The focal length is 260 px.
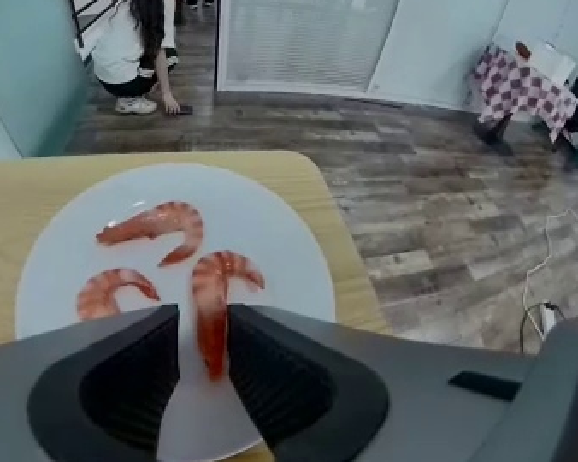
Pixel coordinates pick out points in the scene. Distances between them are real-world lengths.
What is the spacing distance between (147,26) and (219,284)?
130.6cm

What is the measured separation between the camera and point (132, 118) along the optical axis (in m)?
1.152

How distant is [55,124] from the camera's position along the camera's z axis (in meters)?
0.812

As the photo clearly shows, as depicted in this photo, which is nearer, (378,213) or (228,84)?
(378,213)

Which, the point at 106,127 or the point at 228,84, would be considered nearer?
the point at 106,127

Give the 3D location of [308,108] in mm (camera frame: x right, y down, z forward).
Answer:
(157, -767, 1571)

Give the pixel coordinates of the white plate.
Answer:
(298, 257)

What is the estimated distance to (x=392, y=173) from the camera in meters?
1.406

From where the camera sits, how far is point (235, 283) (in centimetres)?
13.4

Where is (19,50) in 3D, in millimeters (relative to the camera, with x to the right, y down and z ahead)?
(-967, -658, 453)

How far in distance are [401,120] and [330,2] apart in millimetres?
932

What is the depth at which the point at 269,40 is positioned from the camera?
1283 mm

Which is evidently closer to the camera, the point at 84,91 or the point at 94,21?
the point at 84,91

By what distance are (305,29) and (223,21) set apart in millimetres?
500

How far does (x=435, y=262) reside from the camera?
1157 millimetres

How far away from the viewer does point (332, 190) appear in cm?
122.3

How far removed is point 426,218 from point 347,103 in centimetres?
95.5

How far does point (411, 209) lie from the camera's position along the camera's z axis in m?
1.294
